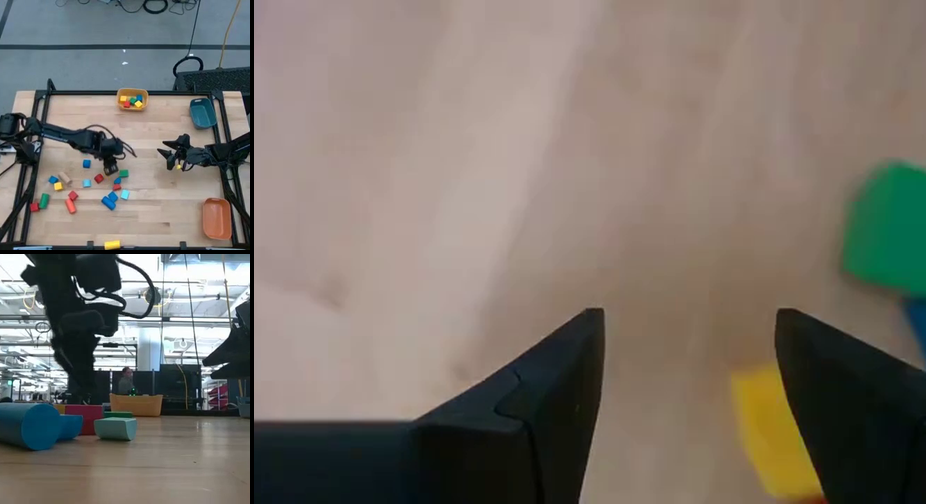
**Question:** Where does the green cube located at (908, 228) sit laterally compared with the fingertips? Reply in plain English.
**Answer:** I'd say 2.8 inches right.

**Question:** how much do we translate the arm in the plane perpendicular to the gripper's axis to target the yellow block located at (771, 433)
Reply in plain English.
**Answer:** 1.1 inches right and 1.6 inches down in the gripper's own frame.

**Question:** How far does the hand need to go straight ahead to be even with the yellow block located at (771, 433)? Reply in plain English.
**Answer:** 0.4 inches forward.

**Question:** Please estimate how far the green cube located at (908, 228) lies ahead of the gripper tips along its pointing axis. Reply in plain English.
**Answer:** Close to 1.4 inches.

